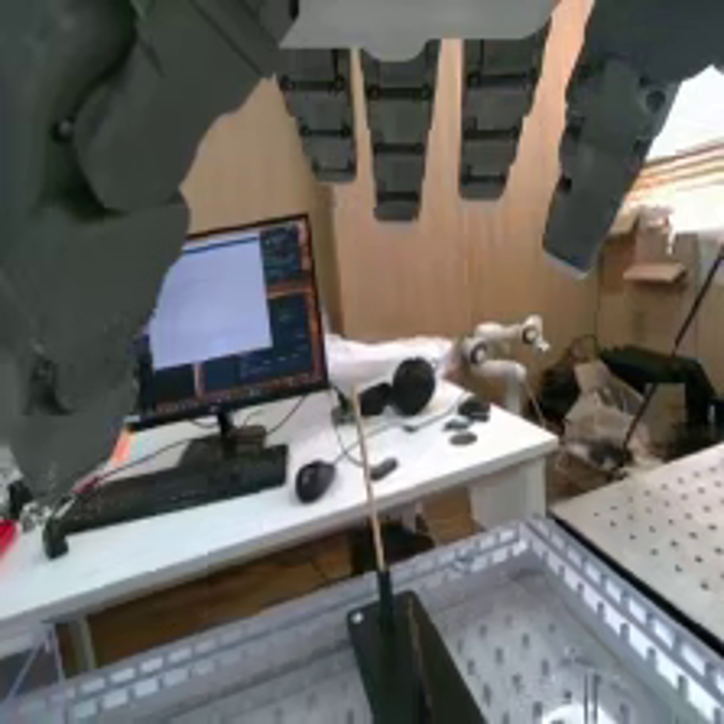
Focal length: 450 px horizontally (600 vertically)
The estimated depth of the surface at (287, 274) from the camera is 1029 mm.
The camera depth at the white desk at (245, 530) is 717 mm.
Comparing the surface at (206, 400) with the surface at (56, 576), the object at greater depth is the surface at (206, 400).
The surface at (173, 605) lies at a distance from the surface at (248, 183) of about 1659 mm.
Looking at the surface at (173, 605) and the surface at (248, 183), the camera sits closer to the surface at (173, 605).
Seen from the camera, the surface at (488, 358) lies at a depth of 2628 mm.
